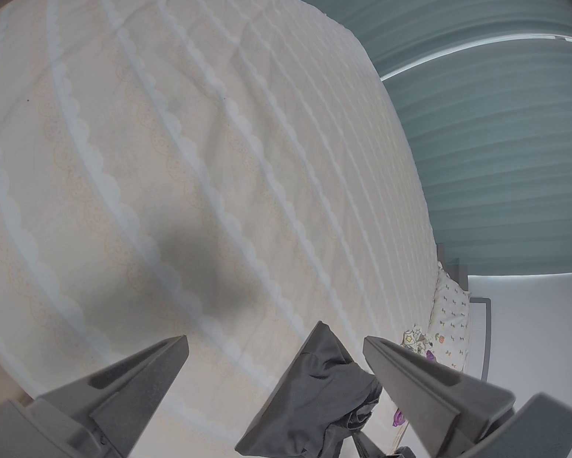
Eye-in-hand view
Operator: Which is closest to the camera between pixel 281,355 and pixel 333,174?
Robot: Pixel 281,355.
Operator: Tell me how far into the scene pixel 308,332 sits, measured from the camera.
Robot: 23.1 centimeters.
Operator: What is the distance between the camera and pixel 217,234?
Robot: 16.6 centimeters.
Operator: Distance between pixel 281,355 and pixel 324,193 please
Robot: 22.9 centimeters.
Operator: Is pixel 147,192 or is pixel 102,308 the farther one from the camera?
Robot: Pixel 147,192.
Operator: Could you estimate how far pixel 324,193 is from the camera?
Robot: 28.7 centimeters.
